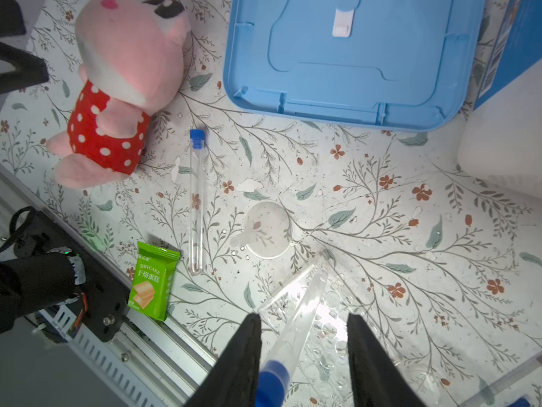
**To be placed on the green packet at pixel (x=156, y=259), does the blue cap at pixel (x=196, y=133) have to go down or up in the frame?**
down

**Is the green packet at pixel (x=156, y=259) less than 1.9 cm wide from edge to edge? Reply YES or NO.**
NO

